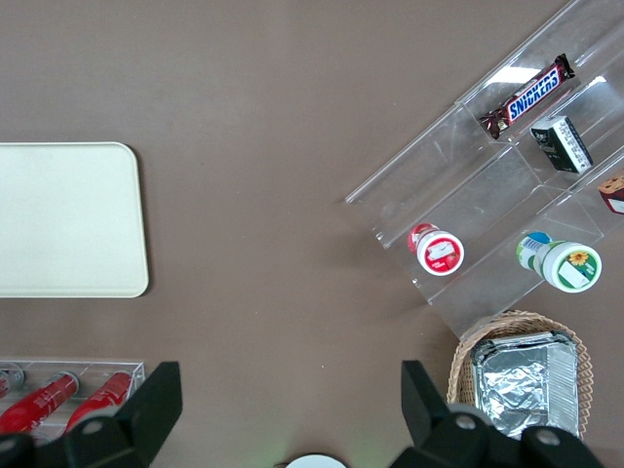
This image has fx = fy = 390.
depth diff point [395, 414] - point [151, 175]:
9.6 centimeters
point [456, 377] depth from viewpoint:
57.2 centimeters
point [154, 407] depth from viewpoint:
11.8 centimeters
point [528, 261] depth estimate:
44.2 centimeters
estimated depth of point [318, 153]:
58.6 centimeters
point [267, 358] range from camera:
66.0 centimeters
d(point [151, 175], point [395, 414]):
58.2 centimeters
